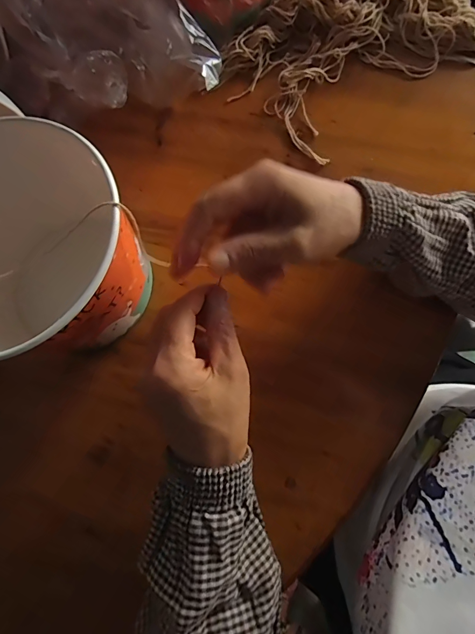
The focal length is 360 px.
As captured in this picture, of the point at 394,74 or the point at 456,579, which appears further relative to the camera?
the point at 394,74

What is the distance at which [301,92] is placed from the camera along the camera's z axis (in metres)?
0.366

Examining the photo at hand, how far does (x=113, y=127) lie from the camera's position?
37.5 centimetres

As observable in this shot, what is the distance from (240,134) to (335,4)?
0.597 feet

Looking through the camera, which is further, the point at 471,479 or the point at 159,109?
the point at 159,109

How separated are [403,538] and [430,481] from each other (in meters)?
0.037

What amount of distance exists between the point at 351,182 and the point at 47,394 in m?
0.307

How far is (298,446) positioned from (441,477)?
11.3cm

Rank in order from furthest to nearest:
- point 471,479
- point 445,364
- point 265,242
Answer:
point 445,364 > point 471,479 > point 265,242

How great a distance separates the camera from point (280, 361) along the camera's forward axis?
0.331 meters

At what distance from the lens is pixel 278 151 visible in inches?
14.39

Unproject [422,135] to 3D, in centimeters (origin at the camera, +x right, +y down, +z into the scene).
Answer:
(19.5, -19.2, 36.2)

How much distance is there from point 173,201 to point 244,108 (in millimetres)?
133

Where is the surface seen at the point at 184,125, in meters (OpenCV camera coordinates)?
(-0.057, -0.209, 0.374)

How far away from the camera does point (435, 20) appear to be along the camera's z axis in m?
0.356

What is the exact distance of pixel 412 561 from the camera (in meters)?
0.216

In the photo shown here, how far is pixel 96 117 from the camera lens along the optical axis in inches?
14.59

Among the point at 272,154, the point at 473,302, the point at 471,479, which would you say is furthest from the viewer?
the point at 272,154

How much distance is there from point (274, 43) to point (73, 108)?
0.762 feet

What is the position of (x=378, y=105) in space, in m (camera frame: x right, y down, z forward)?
(0.152, -0.228, 0.366)

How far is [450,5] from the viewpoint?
1.205 feet

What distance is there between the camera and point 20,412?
0.331 m
